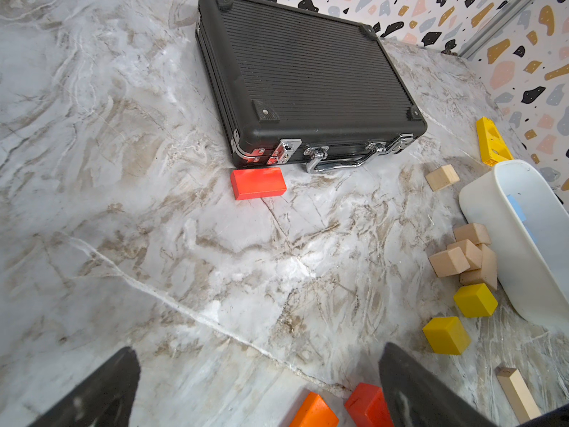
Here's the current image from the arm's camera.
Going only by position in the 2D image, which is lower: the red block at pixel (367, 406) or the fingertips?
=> The red block at pixel (367, 406) is lower in the 2D image.
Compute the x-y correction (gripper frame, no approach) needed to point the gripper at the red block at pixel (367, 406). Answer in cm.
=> Shift 9.7 centimeters to the right and 15.1 centimeters down.
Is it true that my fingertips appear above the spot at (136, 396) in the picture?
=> Yes.
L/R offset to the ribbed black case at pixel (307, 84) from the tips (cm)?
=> Approximately 5.8 centimeters to the right.
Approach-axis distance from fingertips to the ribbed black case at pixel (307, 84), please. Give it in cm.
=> 26.5 centimeters.
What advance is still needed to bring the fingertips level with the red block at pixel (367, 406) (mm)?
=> Roughly 61 millimeters ahead of the tips.
